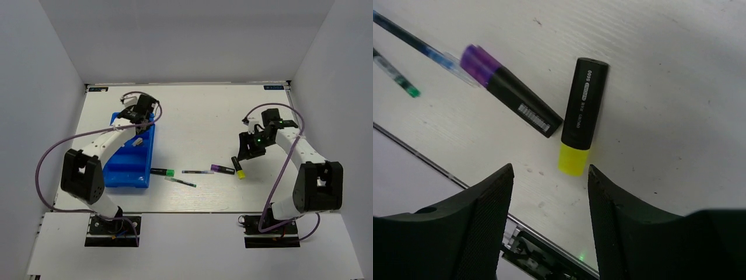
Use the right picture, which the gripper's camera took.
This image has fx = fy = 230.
What's the along-axis gap between the gripper tips and the purple-ended marker at (510, 96)?
approximately 78 millimeters
gap between jaw tips and the yellow-ended marker at (582, 113)?
approximately 58 millimeters
Which direction, left or right, aligns the end effector with the purple-ended marker at (510, 96)?
left
